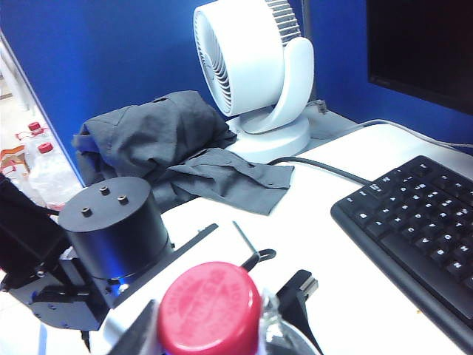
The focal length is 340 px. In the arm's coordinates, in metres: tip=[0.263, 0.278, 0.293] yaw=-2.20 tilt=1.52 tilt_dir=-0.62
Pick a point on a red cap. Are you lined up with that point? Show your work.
Red cap: pixel (211, 310)
Going straight down, the gripper lands at: (209, 307)
Gap right in the picture ≈ 0.002 m
Gap up in the picture ≈ -0.004 m
Picture right, in the arm's axes = (cos(yaw), sin(yaw)) = (cos(-2.20), sin(-2.20)) = (-0.589, -0.808)
Picture up, in the arm's axes = (-sin(yaw), cos(yaw)) = (0.808, -0.589)
Move = gap right * picture right + gap up * picture up = 0.002 * (-0.589, -0.808) + (-0.004) * (0.808, -0.589) = (-0.004, 0.001) m
New position = tip + move = (0.263, 0.278) + (-0.004, 0.001) = (0.259, 0.279) m
Length of the move = sqrt((-0.004)^2 + 0.001^2) = 0.004 m
Lined up (within 0.02 m)? 0.004 < 0.02, so yes
